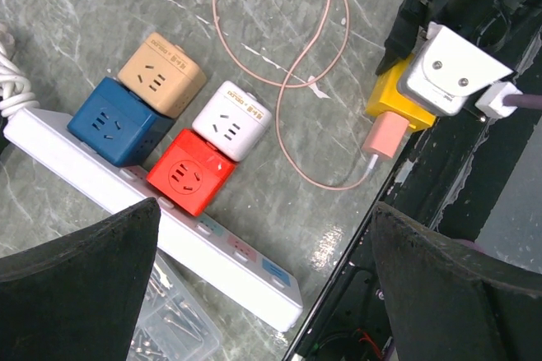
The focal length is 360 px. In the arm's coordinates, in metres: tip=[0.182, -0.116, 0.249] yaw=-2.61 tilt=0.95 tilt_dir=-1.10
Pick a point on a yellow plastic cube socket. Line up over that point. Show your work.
Yellow plastic cube socket: at (386, 101)
Going straight down, the gripper lands at: (258, 194)
Offset right in the image ≈ 0.123 m
Offset up in the image ≈ 0.092 m
Image right, in the arm's axes = (cos(yaw), sin(yaw)) = (cos(-2.61), sin(-2.61)) = (-0.862, -0.507)
Image up, in the arm's axes = (-sin(yaw), cos(yaw)) = (0.507, -0.862)
Move = offset right × image right + offset up × image up = 0.123 × (-0.862, -0.507) + 0.092 × (0.507, -0.862) = (-0.059, -0.142) m
Goal = tip + move = (0.182, -0.116) + (-0.059, -0.142) = (0.123, -0.258) m
Distance to move = √((-0.059)² + (-0.142)²) = 0.154 m
Lined up to begin with (within 0.02 m)? 0.154 ≥ 0.02, so no
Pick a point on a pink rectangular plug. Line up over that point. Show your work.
Pink rectangular plug: at (390, 124)
Going straight down, the gripper lands at: (258, 194)
Offset right in the image ≈ 0.129 m
Offset up in the image ≈ 0.071 m
Image right, in the arm's axes = (cos(yaw), sin(yaw)) = (cos(-2.61), sin(-2.61)) = (-0.862, -0.507)
Image up, in the arm's axes = (-sin(yaw), cos(yaw)) = (0.507, -0.862)
Move = offset right × image right + offset up × image up = 0.129 × (-0.862, -0.507) + 0.071 × (0.507, -0.862) = (-0.075, -0.127) m
Goal = tip + move = (0.182, -0.116) + (-0.075, -0.127) = (0.107, -0.243) m
Distance to move = √((-0.075)² + (-0.127)²) = 0.147 m
Lined up to begin with (within 0.02 m)? 0.147 ≥ 0.02, so no
